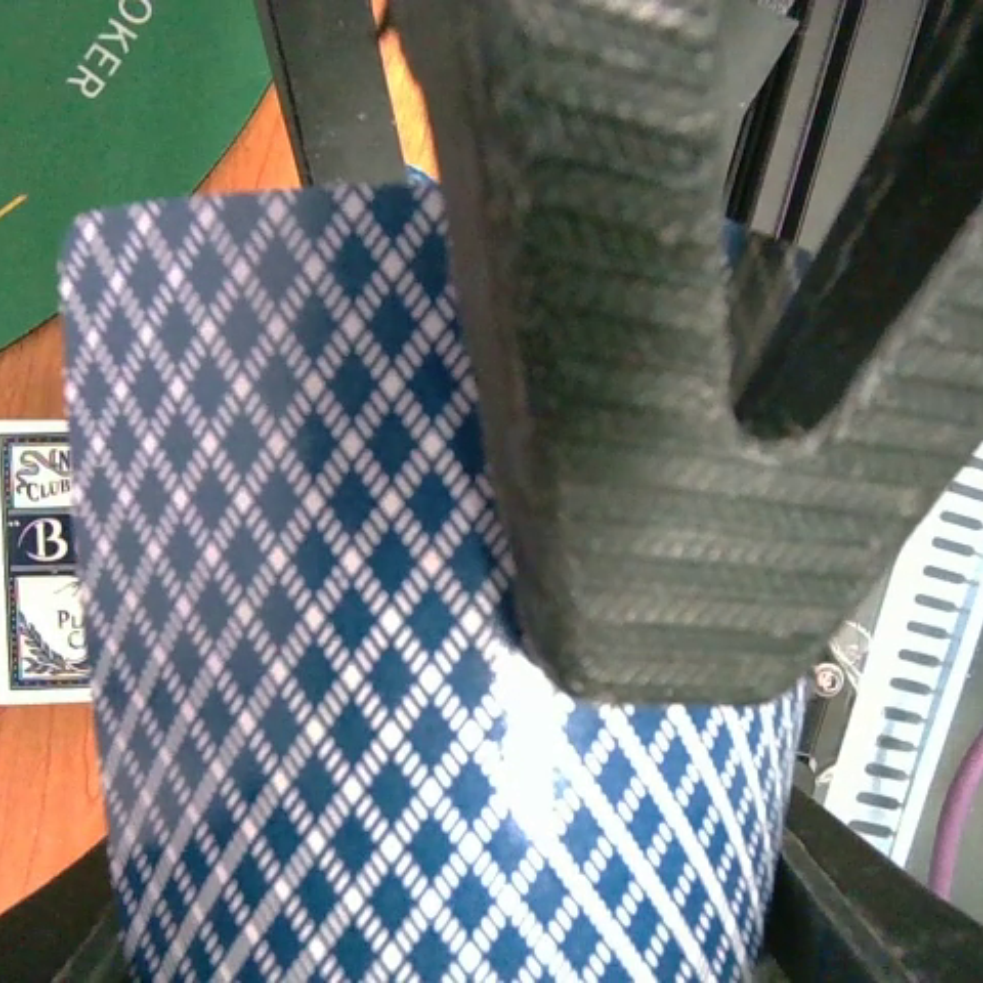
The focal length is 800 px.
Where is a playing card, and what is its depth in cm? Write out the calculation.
Position in the image: (39, 644)
Endpoints: (28, 420), (42, 702)
Apparent span = √((42 - 28)² + (702 - 420)²) = 282 px
Actual span ≈ 8.8 cm
Distance from the camera = focal length × actual span / apparent span = 800 × 8.8 / 282 = 25.0 cm
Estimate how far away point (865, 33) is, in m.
0.283
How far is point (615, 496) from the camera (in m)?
0.037
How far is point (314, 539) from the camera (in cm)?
4.5
